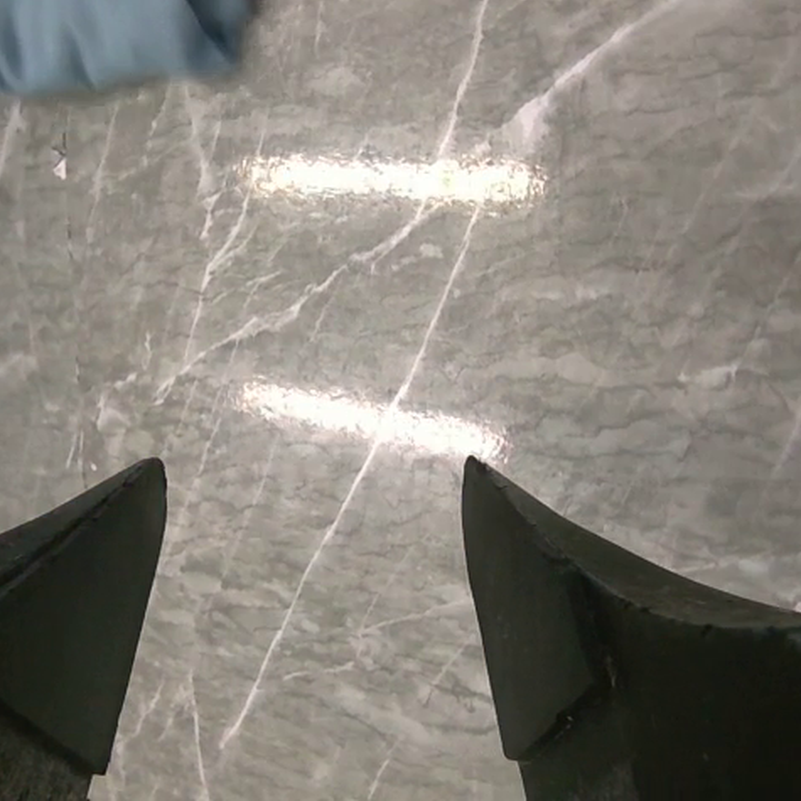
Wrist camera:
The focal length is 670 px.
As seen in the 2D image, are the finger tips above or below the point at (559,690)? Above
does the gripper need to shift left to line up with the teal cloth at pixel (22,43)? Yep
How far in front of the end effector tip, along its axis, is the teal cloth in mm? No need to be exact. 220 mm
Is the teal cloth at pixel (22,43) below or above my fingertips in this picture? Above
